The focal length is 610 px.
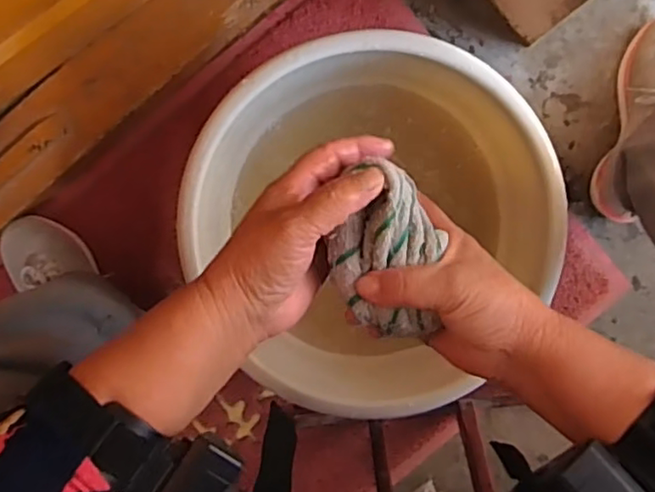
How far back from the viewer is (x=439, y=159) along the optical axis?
28.56 inches

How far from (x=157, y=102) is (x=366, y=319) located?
0.455 meters

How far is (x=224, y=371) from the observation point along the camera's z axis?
0.346 m

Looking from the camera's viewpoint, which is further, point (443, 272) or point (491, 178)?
point (491, 178)

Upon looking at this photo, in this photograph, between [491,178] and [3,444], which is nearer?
[3,444]

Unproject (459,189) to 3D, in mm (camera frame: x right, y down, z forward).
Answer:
(156, -67, 726)

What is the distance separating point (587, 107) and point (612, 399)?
1.714 feet

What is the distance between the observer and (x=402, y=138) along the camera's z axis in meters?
0.720

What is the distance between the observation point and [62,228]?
73.3 cm

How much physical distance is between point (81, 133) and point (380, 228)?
487 millimetres

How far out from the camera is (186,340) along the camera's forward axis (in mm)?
323

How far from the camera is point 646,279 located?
0.781 meters

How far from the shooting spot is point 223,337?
33.3cm

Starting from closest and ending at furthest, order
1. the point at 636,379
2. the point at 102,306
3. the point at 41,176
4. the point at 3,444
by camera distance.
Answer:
the point at 3,444
the point at 636,379
the point at 102,306
the point at 41,176

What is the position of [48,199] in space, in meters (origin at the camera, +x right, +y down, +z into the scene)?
(-0.329, -0.055, 0.725)

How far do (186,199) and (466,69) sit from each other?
30.0 cm

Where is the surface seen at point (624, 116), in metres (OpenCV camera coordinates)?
(0.360, -0.157, 0.744)

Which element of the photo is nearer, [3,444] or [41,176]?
[3,444]

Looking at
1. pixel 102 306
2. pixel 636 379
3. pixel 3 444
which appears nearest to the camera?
pixel 3 444

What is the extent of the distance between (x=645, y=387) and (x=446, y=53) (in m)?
0.372

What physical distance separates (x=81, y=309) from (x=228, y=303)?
0.292m

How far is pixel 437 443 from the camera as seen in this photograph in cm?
78.9

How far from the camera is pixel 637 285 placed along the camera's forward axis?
0.783m
